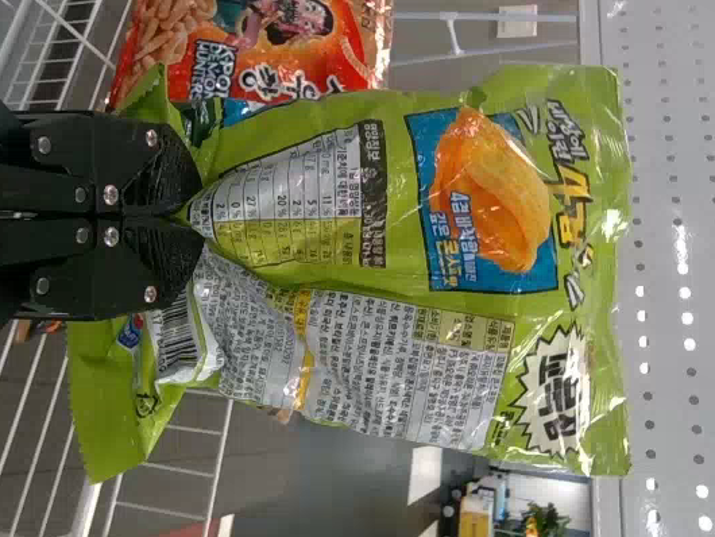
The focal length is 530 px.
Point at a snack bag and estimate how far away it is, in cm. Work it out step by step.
Location: (265, 41)
Edge pixels: (133, 19), (384, 77)
Apparent size = sqrt((384 - 133)^2 + (77 - 19)^2) = 258 px
Actual size: about 20.5 cm
Depth = focal length * actual size / apparent size = 530 * 20.5 / 258 = 42.1 cm
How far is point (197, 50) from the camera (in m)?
0.41
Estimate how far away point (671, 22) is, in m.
0.41
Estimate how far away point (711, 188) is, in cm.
35.4
